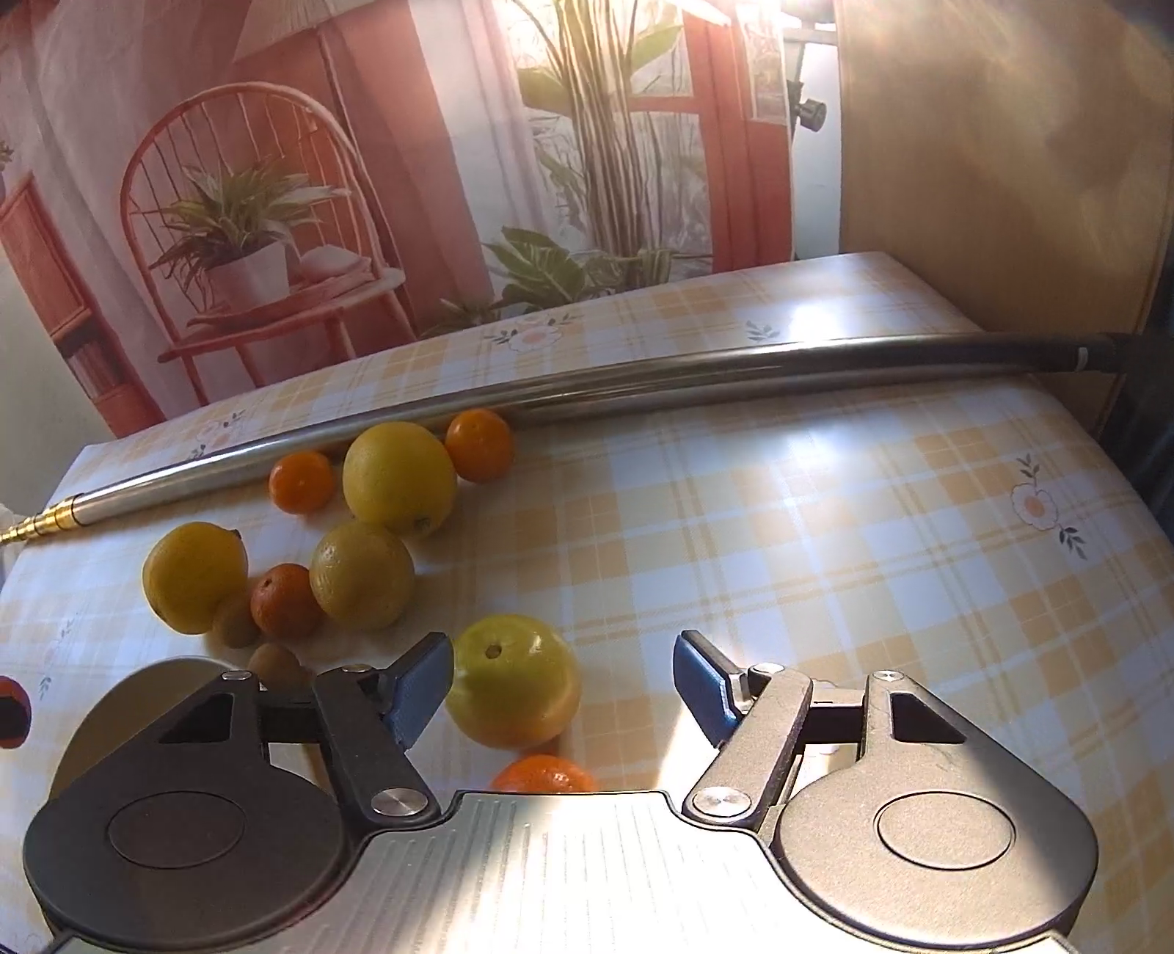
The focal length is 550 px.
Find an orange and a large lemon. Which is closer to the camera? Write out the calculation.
Orange: at (478, 442), depth ~ 26.4 cm
Large lemon: at (397, 472), depth ~ 23.3 cm
Depths: 23.3 < 26.4
Closer: large lemon
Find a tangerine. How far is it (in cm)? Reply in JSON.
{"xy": [536, 773], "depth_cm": 15.2}
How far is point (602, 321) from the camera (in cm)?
37.6
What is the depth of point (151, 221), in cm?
52.8
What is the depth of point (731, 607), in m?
0.206
